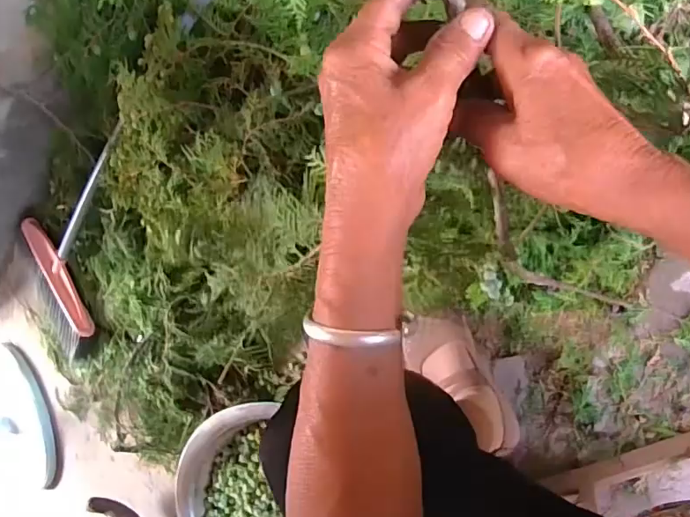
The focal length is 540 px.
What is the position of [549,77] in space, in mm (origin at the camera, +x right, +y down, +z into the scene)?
(89, -81, 221)

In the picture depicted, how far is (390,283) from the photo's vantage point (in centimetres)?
25.7

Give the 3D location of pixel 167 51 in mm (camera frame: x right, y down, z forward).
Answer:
(-231, -246, 614)

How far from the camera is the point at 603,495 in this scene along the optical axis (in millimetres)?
629

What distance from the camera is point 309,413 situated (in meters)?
0.265

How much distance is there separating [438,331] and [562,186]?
0.496m

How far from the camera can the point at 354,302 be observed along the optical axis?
9.97 inches

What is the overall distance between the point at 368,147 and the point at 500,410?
49.4cm

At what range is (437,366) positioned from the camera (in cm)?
68.8

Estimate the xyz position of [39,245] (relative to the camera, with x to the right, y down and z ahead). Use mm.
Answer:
(-656, -17, 1020)

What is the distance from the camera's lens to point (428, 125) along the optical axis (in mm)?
236

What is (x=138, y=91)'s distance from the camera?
619 mm

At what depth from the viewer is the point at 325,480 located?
0.257 meters

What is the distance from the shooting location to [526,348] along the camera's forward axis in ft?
2.271
